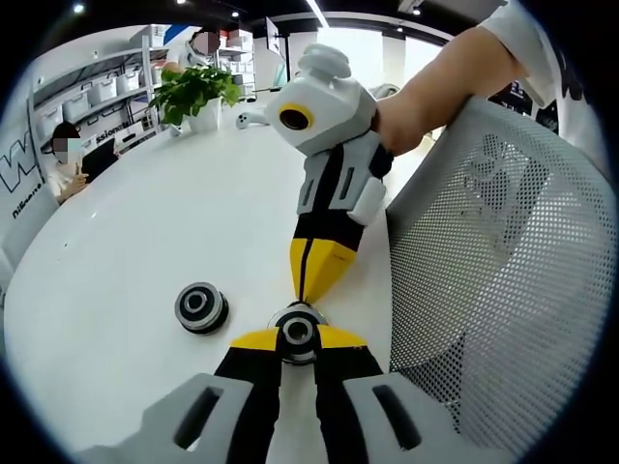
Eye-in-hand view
### pixel (248, 292) vs pixel (299, 361), which is further away
A: pixel (248, 292) B: pixel (299, 361)
A

### pixel (275, 223) vs pixel (299, 102), which is further away
A: pixel (299, 102) B: pixel (275, 223)
B

### So how far away from us is pixel (201, 159) in this picture?
A: 66.0 cm B: 40.8 cm
B

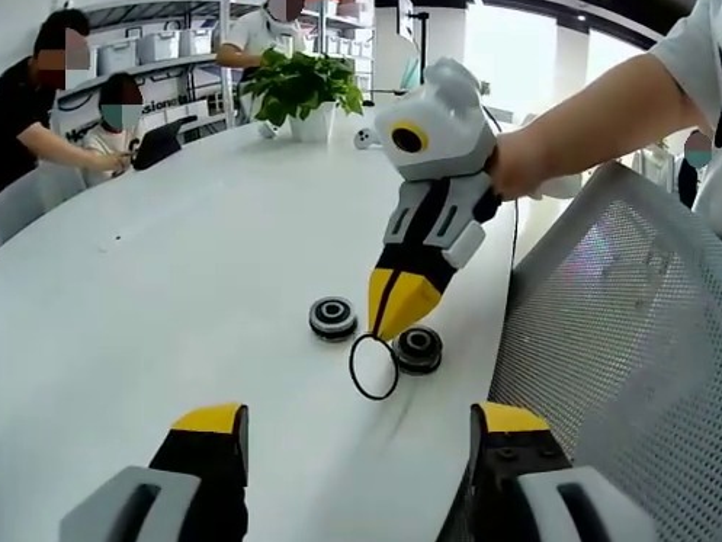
### pixel (379, 289) vs pixel (453, 25), which is further away
A: pixel (379, 289) B: pixel (453, 25)
B

### So how far away from us is pixel (145, 108) in this picture?
A: 183.6 cm B: 282.3 cm
A

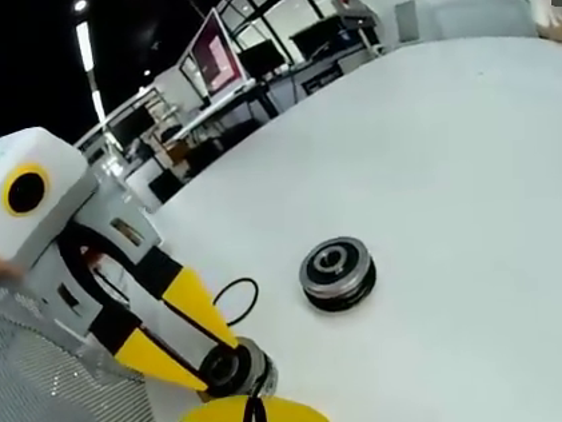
### pixel (290, 269) vs pixel (186, 315), which is further away
A: pixel (186, 315) B: pixel (290, 269)
B

### So how far away from us is pixel (108, 346) in this picture?
A: 10.9 cm B: 2.3 cm C: 5.0 cm D: 23.7 cm
A

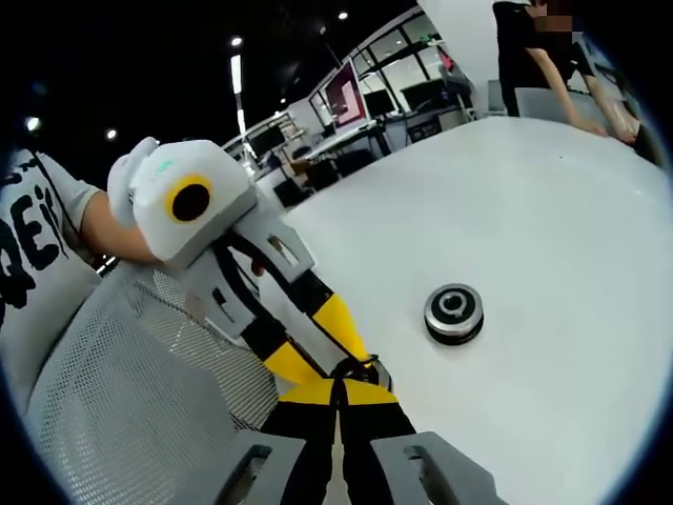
### pixel (420, 249) vs pixel (445, 159), which is further away
A: pixel (420, 249) B: pixel (445, 159)
B

### So how far away from us is pixel (241, 302) in this picture?
A: 22.9 cm B: 6.8 cm C: 12.5 cm D: 42.2 cm
C

